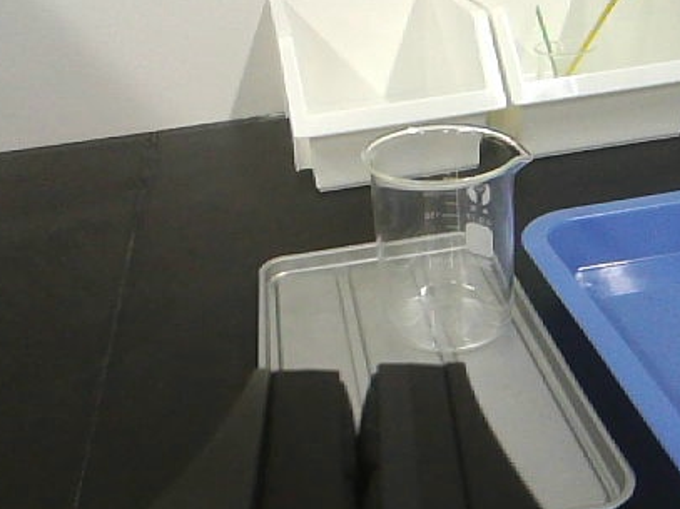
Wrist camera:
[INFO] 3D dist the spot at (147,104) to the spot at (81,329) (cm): 35.2
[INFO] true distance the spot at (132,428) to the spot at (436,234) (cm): 17.2
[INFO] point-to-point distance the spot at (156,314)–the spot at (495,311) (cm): 20.2
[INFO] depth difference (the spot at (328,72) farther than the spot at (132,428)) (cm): 37.1
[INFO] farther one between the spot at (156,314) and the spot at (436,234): spot at (156,314)
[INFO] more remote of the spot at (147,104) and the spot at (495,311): spot at (147,104)
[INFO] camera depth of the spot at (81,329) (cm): 48.8
